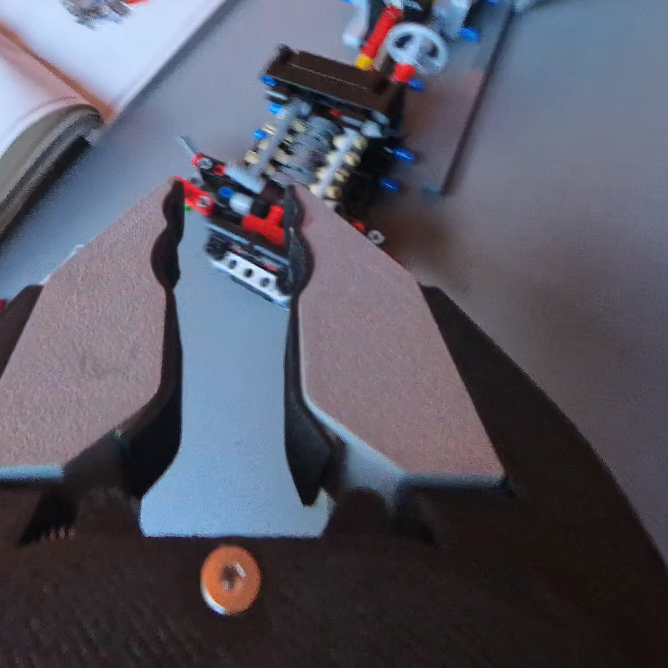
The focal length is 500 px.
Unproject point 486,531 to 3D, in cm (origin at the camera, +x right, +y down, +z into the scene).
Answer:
(1.6, 2.1, 6.8)

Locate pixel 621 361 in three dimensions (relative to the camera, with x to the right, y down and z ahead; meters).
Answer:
(0.101, 0.006, 0.212)

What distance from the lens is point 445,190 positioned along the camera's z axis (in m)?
0.224

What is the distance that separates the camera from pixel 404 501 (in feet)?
0.236

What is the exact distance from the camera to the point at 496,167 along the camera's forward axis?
8.84 inches

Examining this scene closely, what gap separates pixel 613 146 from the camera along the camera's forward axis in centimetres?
22.5

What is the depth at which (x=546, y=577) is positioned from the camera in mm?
66

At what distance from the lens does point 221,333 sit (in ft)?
0.709

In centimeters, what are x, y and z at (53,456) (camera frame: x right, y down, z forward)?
(-3.7, 1.6, 6.3)

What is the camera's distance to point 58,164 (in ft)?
0.759

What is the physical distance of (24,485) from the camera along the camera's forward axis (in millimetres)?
61

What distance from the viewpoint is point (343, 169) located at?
0.625 feet
